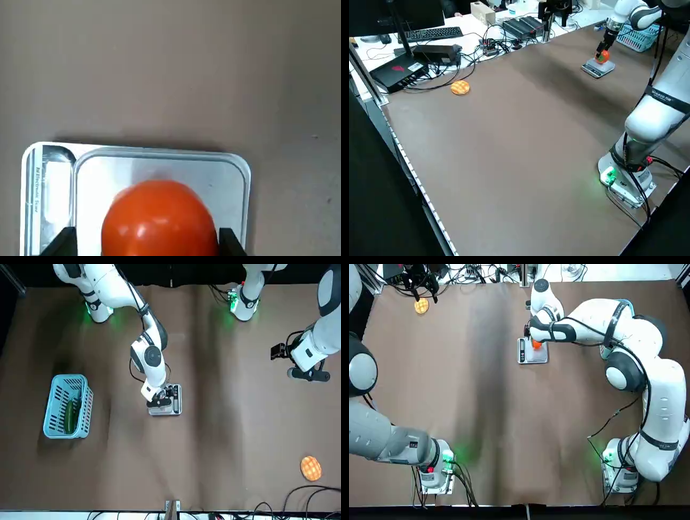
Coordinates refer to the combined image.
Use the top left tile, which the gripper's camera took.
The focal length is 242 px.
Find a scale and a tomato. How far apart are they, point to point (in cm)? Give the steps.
Scale: at (226, 181), depth ≈ 20.5 cm
Tomato: at (159, 234), depth ≈ 12.3 cm
Gap in the image plane ≈ 5.7 cm
Depth gap = 20.5 − 12.3 = 8.2 cm
Distance = √(gap in the image plane² + depth gap²) = √(5.7² + 8.2²) = 10.0 cm
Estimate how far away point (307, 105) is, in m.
0.227
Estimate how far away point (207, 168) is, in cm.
20.2
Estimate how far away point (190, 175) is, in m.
0.202
